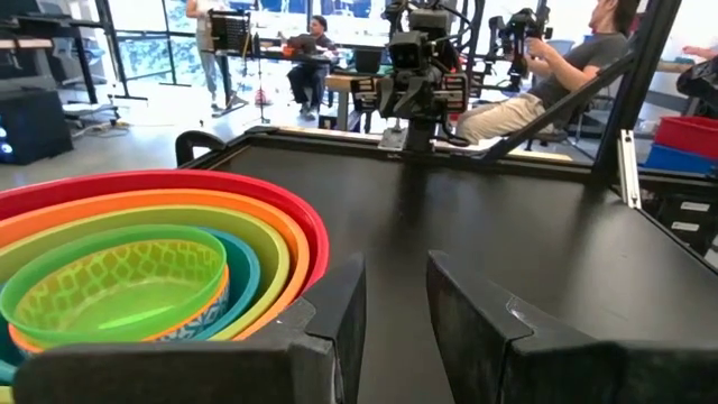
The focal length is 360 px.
The left/right gap between the gripper fingers and the red bowl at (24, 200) measures 266 millimeters left.
The approach-axis offset between the TCP and the red bowl is 159 millimeters.
